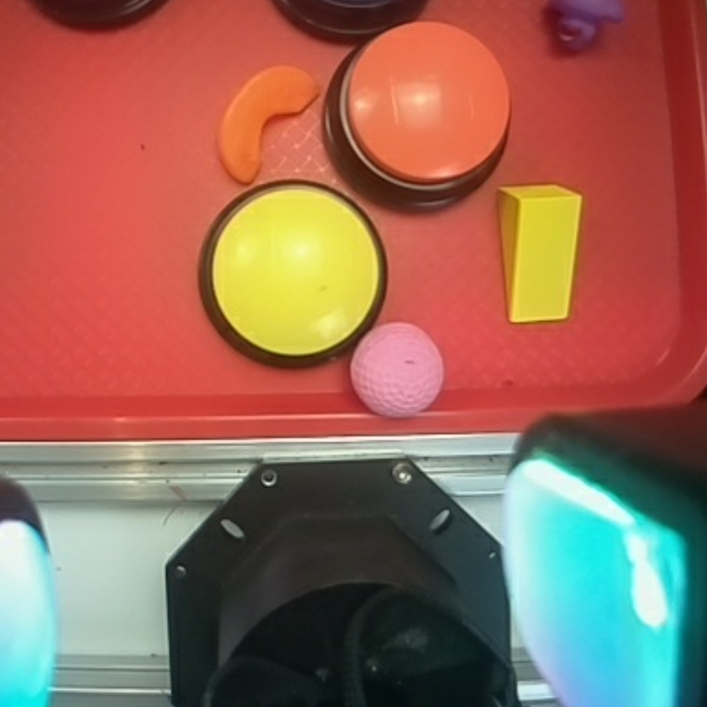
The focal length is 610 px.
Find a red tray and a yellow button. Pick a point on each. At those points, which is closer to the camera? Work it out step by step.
Red tray: pixel (52, 186), depth ~ 29.9 cm
Yellow button: pixel (295, 264), depth ~ 25.7 cm
Comparison: 25.7 < 29.9
Answer: yellow button
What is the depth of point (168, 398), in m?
0.296
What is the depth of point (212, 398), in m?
0.295
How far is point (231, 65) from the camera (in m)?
0.299
